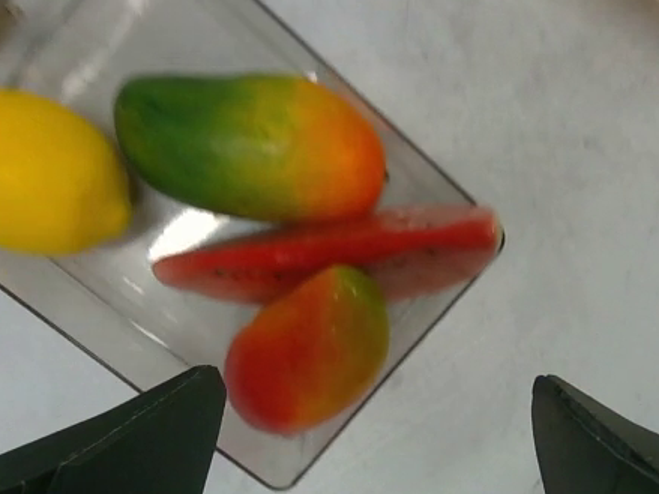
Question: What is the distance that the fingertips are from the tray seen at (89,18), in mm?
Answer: 254 mm from the fingertips.

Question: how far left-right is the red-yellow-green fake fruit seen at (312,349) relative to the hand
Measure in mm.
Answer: Approximately 29 mm to the left.

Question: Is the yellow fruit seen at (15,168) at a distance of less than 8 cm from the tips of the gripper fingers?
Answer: no

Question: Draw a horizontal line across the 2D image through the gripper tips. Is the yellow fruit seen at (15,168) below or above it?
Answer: In the 2D image, the yellow fruit seen at (15,168) is above the gripper tips.

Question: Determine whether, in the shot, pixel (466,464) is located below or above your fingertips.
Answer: Pixel (466,464) appears below the fingertips in the shot.

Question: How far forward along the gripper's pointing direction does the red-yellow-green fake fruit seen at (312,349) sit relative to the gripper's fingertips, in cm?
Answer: That'd be 5.8 cm.

